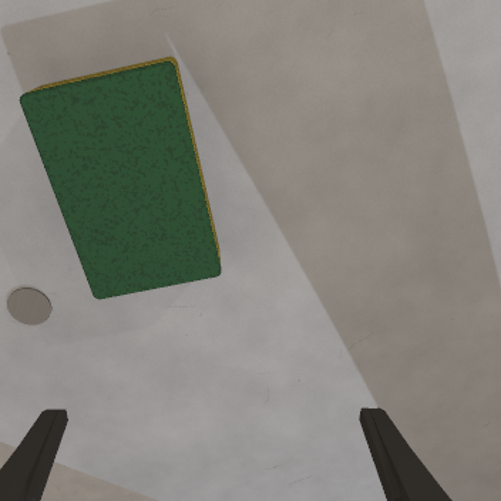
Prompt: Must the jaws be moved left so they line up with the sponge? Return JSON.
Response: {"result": true}

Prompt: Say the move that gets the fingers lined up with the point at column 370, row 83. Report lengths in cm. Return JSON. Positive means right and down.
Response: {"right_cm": 7.2, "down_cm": -7.2}

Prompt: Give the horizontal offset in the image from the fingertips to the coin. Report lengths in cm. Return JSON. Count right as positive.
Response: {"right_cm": -10.3}

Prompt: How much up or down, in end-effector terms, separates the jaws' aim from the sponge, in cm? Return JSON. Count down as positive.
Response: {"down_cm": -3.8}

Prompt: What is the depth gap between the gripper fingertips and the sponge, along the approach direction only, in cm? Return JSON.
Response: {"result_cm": 10.1}

